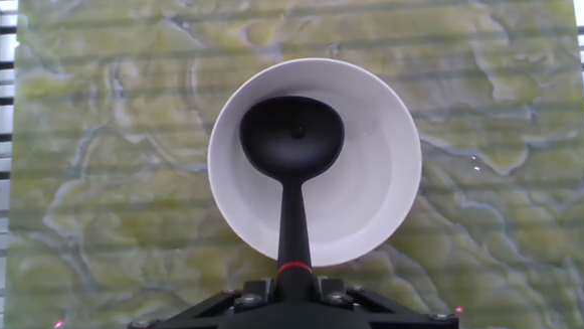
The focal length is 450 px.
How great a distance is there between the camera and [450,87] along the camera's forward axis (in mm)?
471

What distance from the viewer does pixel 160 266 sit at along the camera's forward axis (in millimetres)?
463

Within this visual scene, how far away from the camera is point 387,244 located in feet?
1.493

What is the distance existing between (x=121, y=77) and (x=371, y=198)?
292 millimetres

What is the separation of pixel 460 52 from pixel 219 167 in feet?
0.918

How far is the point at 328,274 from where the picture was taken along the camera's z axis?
0.456m

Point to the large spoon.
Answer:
[292,144]

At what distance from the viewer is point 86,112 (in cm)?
48.7

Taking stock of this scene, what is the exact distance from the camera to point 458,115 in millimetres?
467

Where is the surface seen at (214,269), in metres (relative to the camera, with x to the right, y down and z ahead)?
(-0.078, 0.105, 0.460)

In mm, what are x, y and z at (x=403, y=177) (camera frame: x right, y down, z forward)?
(100, 12, 404)

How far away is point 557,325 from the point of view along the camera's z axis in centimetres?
43.8

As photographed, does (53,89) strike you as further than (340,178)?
Yes

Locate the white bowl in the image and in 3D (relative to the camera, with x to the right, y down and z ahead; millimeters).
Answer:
(381, 175), at (86, 11, 433)

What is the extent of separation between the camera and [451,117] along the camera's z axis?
18.41 inches

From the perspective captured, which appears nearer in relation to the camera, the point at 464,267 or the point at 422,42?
the point at 464,267

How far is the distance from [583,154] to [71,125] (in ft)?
1.737

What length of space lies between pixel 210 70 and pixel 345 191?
0.192 metres
